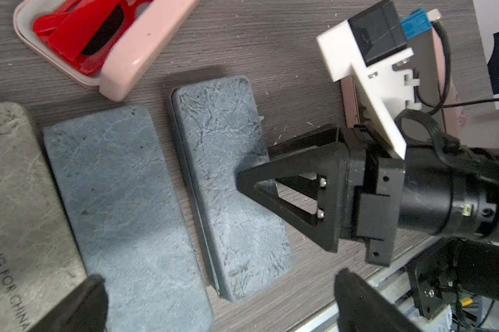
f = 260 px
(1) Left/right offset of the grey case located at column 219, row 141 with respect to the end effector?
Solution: Right: 0.003 m
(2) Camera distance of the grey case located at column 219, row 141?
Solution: ~0.198 m
